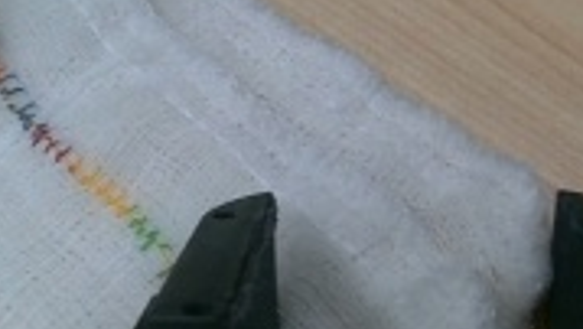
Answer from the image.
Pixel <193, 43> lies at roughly 13 cm from the camera.
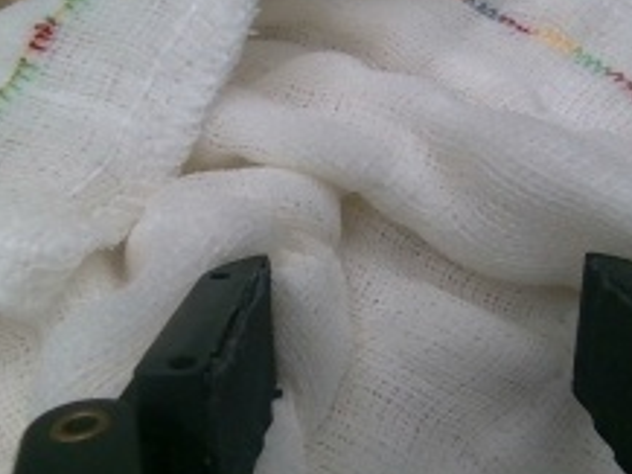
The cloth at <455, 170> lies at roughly 10 cm from the camera.
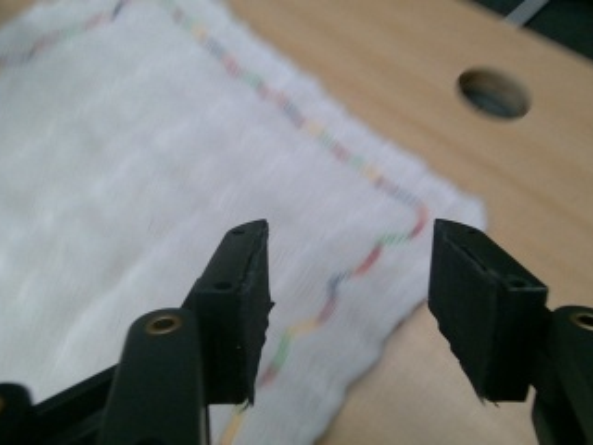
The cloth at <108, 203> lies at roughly 19 cm from the camera.
